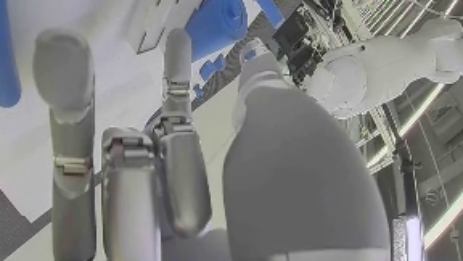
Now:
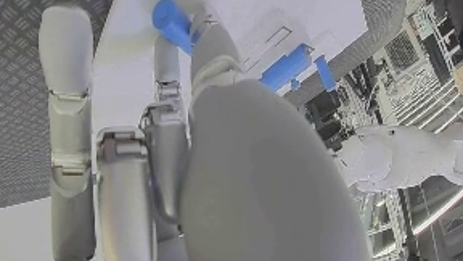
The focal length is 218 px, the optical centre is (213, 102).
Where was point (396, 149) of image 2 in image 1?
[368, 65]
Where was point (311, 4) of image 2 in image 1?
out of view
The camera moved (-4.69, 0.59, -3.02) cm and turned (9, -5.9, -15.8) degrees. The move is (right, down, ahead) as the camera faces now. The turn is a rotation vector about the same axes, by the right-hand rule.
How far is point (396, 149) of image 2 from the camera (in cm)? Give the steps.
In image 1: (368, 65)
Lens distortion: too large to triangulate
Depth ~ 33.3 cm
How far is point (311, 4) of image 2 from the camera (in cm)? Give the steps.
In image 1: out of view, so can't triangulate
Depth ~ 17.8 cm
